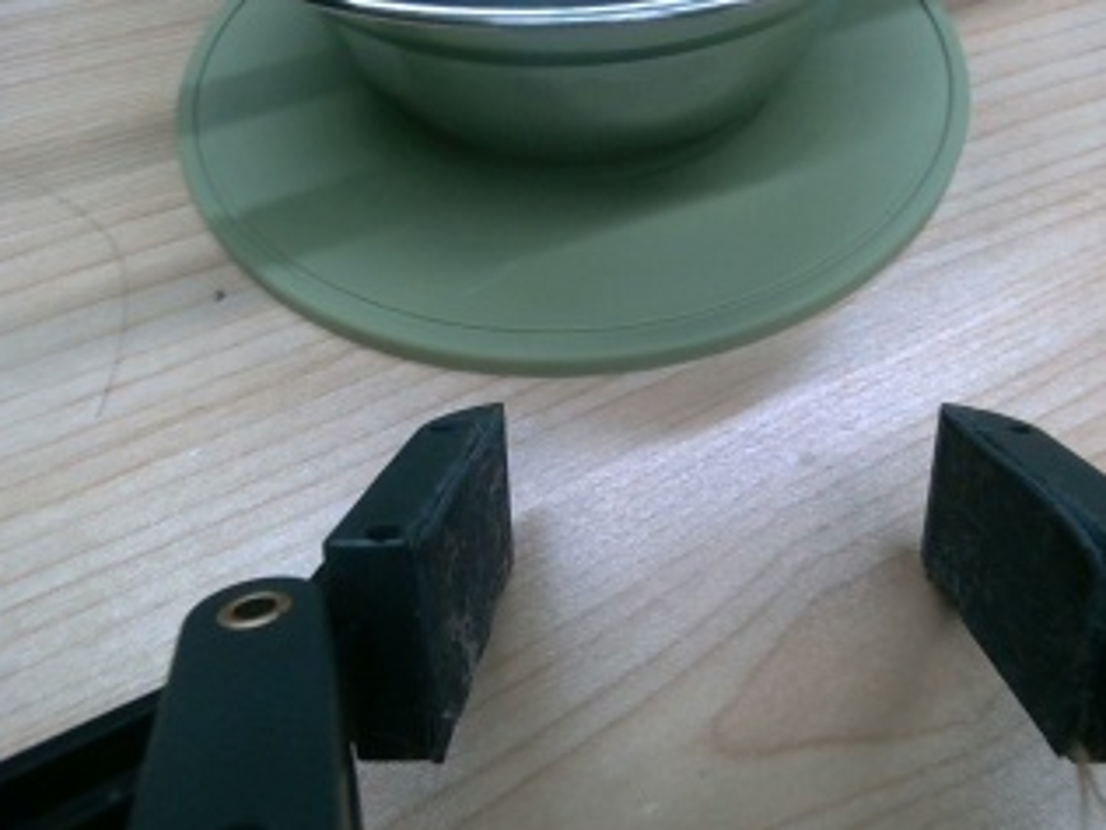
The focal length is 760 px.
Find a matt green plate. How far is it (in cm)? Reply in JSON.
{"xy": [428, 264], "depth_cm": 13.0}
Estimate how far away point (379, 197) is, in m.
0.138
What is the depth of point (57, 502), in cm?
11.2
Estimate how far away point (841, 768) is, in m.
0.094
